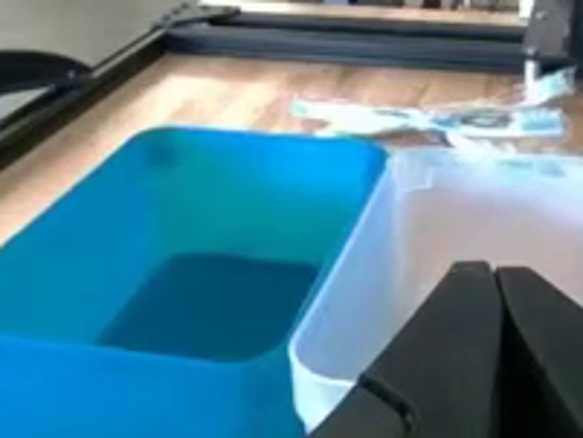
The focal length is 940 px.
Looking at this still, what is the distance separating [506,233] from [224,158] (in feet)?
0.472

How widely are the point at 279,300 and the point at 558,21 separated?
0.412 meters

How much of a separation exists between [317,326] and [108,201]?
0.174m

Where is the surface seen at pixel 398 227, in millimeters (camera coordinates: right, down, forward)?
(51, 4, 433)

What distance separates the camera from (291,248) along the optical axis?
48.2 cm

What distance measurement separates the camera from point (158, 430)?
0.322 m

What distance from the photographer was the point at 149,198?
48.5 centimetres

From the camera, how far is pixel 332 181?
18.13 inches

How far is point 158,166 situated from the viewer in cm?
48.6

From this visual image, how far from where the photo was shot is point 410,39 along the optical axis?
80.3 cm

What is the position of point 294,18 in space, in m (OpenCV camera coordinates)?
(0.005, -0.183, 0.856)

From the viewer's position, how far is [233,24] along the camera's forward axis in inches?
33.84

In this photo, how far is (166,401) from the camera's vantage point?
31.3 centimetres

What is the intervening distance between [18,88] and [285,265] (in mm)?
303

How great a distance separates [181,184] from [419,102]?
274mm

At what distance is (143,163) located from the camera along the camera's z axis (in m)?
0.482

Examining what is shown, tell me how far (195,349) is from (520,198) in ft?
0.534

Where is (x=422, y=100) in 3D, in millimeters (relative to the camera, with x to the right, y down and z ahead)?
(101, -91, 713)
